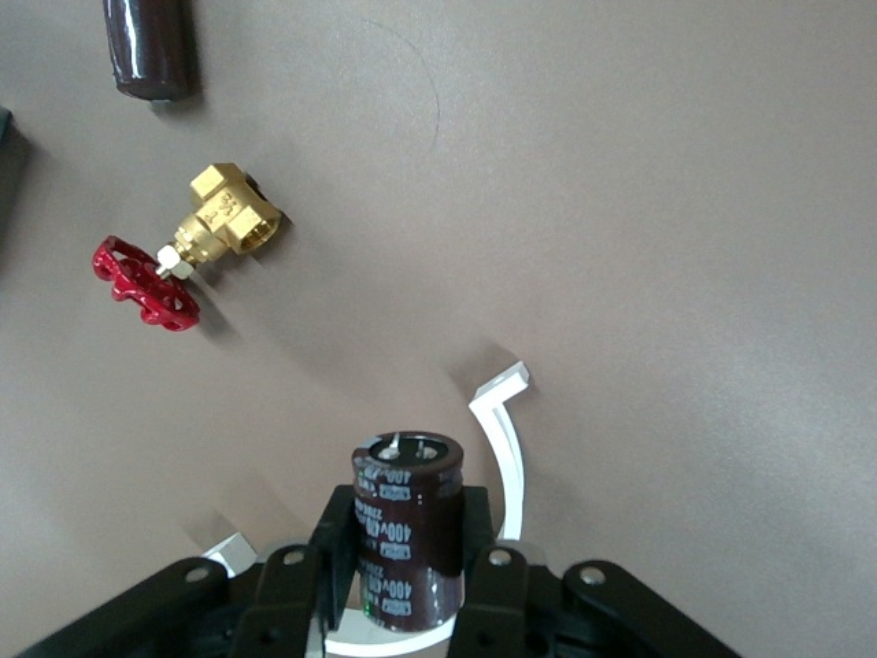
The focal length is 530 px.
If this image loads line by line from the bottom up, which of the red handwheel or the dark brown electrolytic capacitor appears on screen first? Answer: the dark brown electrolytic capacitor
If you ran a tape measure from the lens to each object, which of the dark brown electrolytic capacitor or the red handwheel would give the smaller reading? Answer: the dark brown electrolytic capacitor
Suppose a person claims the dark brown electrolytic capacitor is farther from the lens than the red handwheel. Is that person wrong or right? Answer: wrong
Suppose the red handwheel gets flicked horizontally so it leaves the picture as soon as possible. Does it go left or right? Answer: left
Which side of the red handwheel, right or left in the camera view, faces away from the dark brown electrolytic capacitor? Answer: left
